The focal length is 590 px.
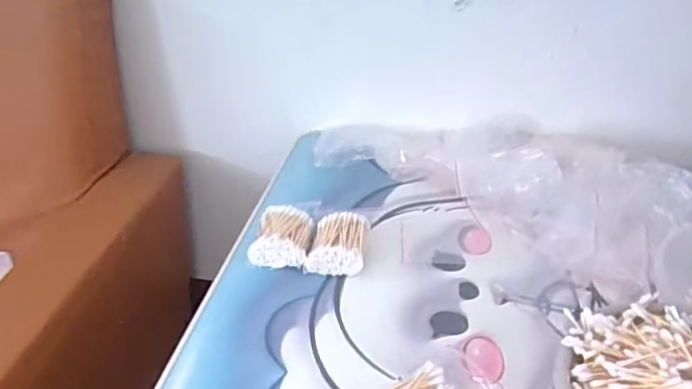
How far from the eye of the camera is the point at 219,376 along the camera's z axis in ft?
1.699

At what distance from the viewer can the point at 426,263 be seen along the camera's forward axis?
0.644m

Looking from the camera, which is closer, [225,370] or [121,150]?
[225,370]

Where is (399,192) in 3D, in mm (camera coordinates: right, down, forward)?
(69, -2, 757)

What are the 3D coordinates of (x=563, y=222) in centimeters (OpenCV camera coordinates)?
(24.0, 3.0, 65.4)

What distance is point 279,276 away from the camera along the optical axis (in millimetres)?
623

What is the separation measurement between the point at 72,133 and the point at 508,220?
0.624m

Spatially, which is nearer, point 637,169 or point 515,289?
point 515,289

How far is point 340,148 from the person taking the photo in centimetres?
82.9

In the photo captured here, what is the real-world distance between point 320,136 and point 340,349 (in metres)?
0.393

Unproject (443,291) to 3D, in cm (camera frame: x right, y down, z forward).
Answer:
(10.0, 9.9, 60.6)

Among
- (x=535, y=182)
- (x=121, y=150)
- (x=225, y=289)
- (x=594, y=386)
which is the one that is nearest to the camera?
(x=594, y=386)

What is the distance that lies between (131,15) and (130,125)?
17.6 cm

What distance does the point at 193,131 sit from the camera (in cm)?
97.7

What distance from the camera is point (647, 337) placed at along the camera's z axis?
463 mm

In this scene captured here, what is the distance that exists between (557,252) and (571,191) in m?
0.079

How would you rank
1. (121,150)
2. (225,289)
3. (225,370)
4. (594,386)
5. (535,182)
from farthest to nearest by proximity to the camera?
(121,150) > (535,182) > (225,289) > (225,370) > (594,386)

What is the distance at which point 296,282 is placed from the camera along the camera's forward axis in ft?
2.022

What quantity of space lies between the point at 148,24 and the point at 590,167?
644mm

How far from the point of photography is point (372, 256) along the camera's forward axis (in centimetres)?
65.0

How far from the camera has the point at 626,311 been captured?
48.0 cm

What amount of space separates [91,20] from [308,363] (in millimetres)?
576

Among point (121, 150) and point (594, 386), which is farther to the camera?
point (121, 150)
